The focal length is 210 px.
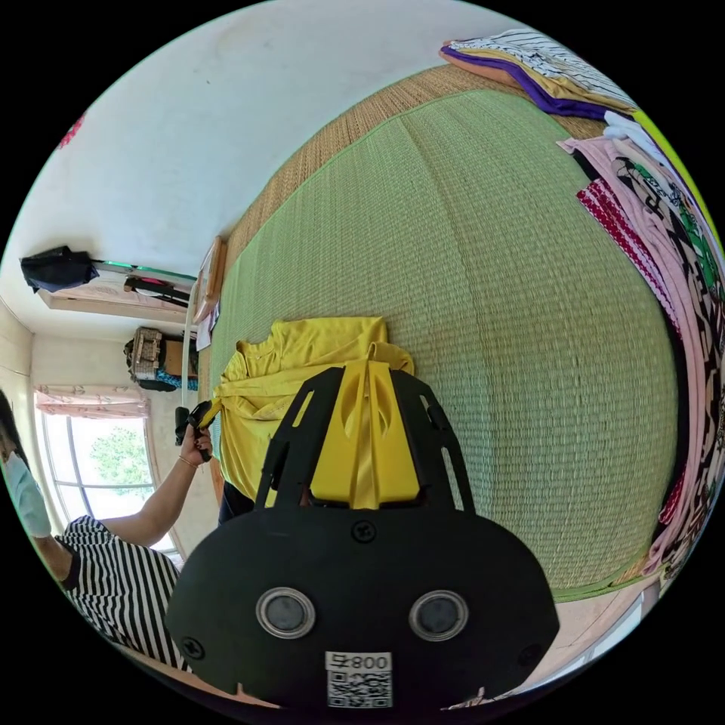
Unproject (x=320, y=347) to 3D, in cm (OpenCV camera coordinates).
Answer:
(-7.3, -3.6, 34.4)

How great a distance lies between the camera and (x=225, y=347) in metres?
0.74

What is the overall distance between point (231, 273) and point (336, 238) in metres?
0.71

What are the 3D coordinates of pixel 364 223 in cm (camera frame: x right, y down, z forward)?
(-0.1, -24.5, 30.9)

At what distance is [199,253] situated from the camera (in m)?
0.99

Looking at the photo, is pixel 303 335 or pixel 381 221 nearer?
pixel 381 221

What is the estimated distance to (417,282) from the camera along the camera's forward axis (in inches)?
9.72

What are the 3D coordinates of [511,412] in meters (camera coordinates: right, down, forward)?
(0.143, 0.042, 0.174)

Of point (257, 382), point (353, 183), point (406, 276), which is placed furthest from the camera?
point (257, 382)

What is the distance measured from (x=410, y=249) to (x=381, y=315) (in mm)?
99

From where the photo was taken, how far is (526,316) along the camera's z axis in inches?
6.65

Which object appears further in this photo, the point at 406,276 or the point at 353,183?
the point at 353,183

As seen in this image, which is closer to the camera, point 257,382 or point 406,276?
point 406,276

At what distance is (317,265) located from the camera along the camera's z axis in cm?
38.3

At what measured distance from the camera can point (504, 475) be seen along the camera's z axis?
0.17 m

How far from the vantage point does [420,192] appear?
0.786ft

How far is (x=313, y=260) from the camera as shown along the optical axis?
0.39 metres

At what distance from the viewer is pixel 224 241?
2.985ft

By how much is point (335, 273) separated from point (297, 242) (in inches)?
7.71

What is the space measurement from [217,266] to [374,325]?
3.576ft

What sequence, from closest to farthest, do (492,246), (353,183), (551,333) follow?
(551,333) < (492,246) < (353,183)

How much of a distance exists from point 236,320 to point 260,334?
250 millimetres

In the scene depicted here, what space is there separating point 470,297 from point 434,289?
0.04 meters
